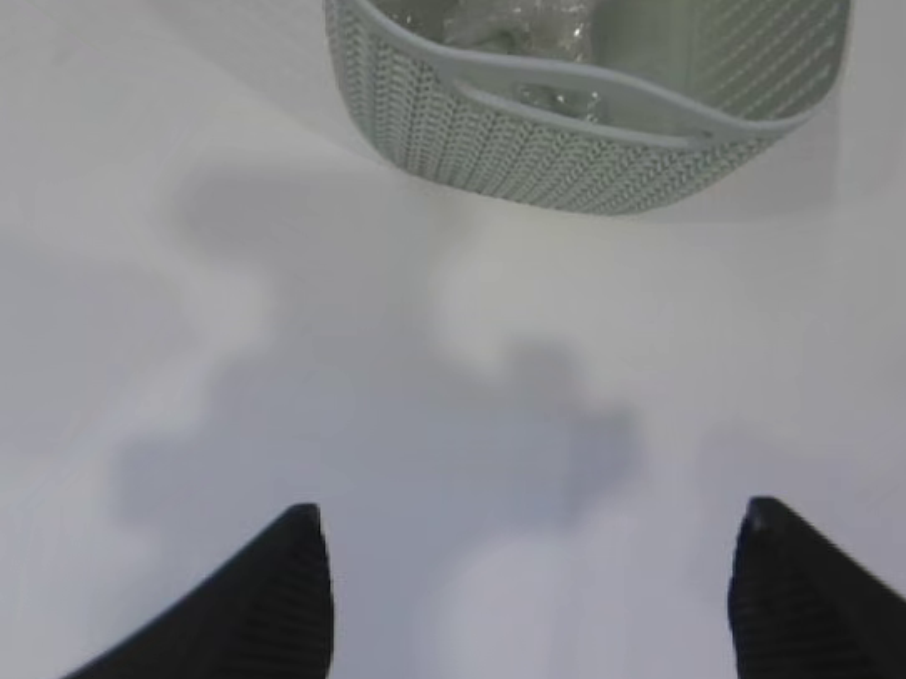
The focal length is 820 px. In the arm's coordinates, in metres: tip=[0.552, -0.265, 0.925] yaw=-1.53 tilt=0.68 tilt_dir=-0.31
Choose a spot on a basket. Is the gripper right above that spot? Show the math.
Basket: pixel (569, 150)
Spot straight below the gripper: (399, 522)
Error right in the picture: about 0.039 m
Error up in the picture: about 0.103 m
Picture right, in the arm's axes = (cos(yaw), sin(yaw)) = (cos(-1.53), sin(-1.53)) = (0.041, -0.999)
Picture up, in the arm's axes = (-sin(yaw), cos(yaw)) = (0.999, 0.041)
Move = error right * picture right + error up * picture up = 0.039 * (0.041, -0.999) + 0.103 * (0.999, 0.041) = (0.104, -0.035) m
Target = tip + move = (0.552, -0.265) + (0.104, -0.035) = (0.656, -0.300) m
Length of the move = sqrt(0.104^2 + (-0.035)^2) = 0.110 m
Lined up (within 0.02 m)? 0.110 >= 0.02, so no
